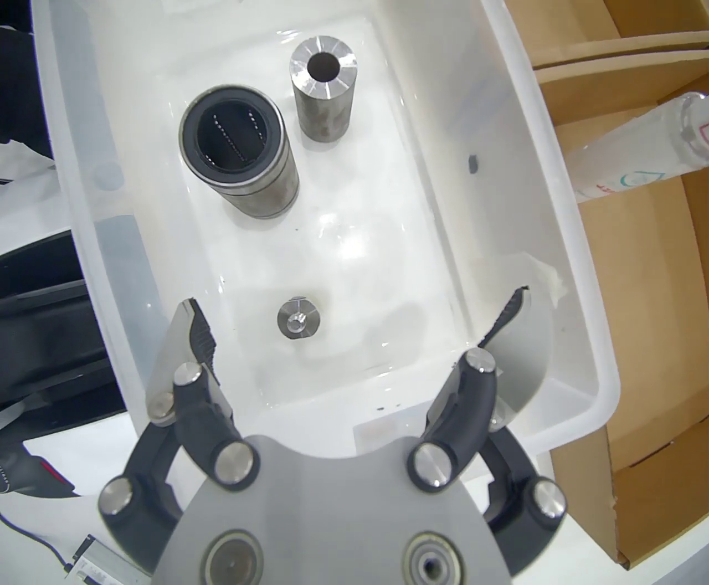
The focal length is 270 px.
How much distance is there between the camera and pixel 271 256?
197 mm

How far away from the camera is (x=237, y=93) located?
0.126 meters

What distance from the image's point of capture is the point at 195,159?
0.412 feet

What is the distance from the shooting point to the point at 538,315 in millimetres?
84

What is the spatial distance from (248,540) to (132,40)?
270 mm

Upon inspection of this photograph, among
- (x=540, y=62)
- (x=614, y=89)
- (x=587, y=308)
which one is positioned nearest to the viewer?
(x=587, y=308)

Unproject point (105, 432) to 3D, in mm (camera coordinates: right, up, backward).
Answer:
(-397, -251, -406)

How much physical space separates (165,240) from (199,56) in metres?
0.141

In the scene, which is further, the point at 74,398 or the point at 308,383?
the point at 74,398

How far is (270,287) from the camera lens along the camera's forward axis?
197 millimetres

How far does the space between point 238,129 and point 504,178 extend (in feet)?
0.471

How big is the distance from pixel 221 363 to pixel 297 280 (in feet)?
0.274

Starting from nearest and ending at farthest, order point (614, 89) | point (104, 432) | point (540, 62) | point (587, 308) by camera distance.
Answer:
point (587, 308) < point (540, 62) < point (614, 89) < point (104, 432)

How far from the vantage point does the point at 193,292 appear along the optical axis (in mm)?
192

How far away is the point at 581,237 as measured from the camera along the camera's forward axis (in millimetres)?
103

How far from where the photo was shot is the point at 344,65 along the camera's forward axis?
0.145 m

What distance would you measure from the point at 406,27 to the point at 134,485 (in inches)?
10.14

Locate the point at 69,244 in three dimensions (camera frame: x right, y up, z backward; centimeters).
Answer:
(-47.2, 6.0, -42.3)

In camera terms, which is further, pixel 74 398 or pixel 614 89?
pixel 74 398

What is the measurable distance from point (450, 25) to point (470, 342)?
197 mm

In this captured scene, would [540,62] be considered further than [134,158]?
No

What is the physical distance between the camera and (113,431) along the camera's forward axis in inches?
16.04

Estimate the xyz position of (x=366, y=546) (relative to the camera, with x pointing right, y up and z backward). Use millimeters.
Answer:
(4, -49, -45)
